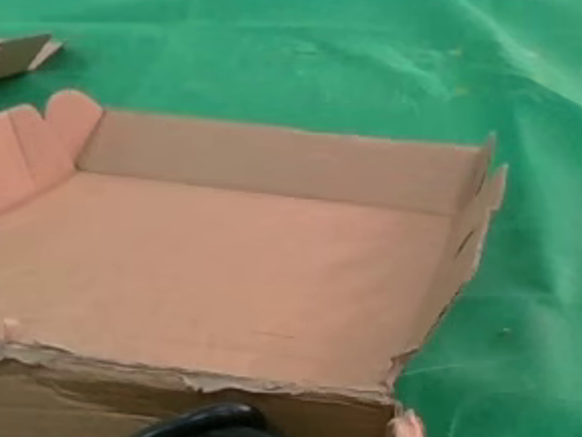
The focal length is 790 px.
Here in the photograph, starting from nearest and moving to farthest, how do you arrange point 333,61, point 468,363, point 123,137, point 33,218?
point 468,363 → point 33,218 → point 123,137 → point 333,61

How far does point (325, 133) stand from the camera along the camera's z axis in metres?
0.45

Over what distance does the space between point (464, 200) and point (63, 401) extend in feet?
0.71

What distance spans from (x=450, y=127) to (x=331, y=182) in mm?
101

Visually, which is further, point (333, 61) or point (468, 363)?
point (333, 61)

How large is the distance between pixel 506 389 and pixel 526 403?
0.033ft

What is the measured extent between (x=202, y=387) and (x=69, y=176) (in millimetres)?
219

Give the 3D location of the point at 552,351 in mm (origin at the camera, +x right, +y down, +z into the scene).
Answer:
(112, 57, 330)

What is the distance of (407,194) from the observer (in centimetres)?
41.9

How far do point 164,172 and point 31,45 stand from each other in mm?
157

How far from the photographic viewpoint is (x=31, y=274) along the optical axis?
0.36 metres

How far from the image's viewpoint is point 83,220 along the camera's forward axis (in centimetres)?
41.0

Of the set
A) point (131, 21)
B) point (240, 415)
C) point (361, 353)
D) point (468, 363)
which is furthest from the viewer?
point (131, 21)

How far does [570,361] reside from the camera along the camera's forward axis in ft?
1.06

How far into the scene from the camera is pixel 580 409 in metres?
0.30

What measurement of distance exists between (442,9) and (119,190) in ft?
1.08

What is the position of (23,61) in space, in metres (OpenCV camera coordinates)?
(-0.179, -0.107, 0.555)

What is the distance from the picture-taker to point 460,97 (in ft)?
1.69

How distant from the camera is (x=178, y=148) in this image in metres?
0.47

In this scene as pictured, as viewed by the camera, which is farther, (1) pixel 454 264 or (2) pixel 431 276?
(2) pixel 431 276

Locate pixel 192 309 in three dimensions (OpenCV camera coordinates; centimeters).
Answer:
(-3.9, 3.7, 33.6)

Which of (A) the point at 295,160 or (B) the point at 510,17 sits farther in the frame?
(B) the point at 510,17

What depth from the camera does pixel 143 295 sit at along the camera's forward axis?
34.6 cm
